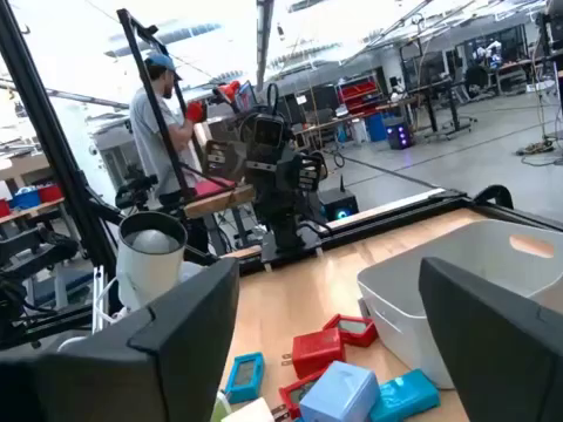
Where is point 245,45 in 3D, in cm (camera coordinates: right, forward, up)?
(-47.0, 505.9, 220.1)

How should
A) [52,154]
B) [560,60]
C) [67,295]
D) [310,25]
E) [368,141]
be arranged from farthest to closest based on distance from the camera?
[368,141] → [310,25] → [560,60] → [67,295] → [52,154]

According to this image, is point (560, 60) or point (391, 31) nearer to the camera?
point (560, 60)

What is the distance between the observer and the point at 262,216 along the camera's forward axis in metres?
0.762

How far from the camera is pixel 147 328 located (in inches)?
2.60

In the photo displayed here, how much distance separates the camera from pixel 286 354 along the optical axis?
46.7cm

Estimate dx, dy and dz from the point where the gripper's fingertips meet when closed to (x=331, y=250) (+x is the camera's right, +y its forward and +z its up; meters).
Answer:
(0.086, 0.661, -0.061)

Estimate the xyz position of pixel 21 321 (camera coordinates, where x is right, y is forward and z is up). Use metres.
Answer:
(-0.551, 0.833, -0.236)

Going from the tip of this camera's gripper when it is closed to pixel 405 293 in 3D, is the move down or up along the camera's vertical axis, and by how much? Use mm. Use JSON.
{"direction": "down", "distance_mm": 81}

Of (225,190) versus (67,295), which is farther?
(67,295)

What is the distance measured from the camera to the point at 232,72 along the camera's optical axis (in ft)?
16.834

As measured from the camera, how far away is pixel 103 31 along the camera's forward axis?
4.634 m

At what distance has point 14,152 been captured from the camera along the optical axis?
4918 millimetres

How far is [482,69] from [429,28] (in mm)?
928

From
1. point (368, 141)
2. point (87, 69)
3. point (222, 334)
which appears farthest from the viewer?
point (368, 141)

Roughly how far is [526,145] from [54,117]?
4712mm

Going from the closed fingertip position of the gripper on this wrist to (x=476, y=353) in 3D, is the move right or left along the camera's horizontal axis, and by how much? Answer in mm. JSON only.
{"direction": "right", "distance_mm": 25}

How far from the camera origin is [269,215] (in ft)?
2.492

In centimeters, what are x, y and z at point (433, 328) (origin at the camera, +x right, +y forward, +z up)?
(3.9, 9.7, -3.1)

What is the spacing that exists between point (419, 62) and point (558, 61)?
2090 mm

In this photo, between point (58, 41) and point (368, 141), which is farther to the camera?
point (368, 141)

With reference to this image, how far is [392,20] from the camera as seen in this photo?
5.153 m

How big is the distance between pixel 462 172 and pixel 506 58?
2.390m

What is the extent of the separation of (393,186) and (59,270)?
324.4 cm

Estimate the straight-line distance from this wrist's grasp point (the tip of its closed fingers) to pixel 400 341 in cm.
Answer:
29.5

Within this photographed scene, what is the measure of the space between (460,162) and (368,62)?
81.57 inches

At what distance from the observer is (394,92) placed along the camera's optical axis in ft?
17.957
